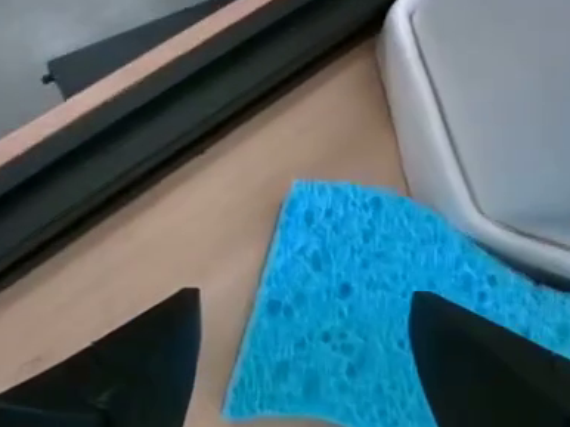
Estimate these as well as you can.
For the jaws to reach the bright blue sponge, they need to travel 2.0cm to the right, 0.4cm up and 3.0cm forward.
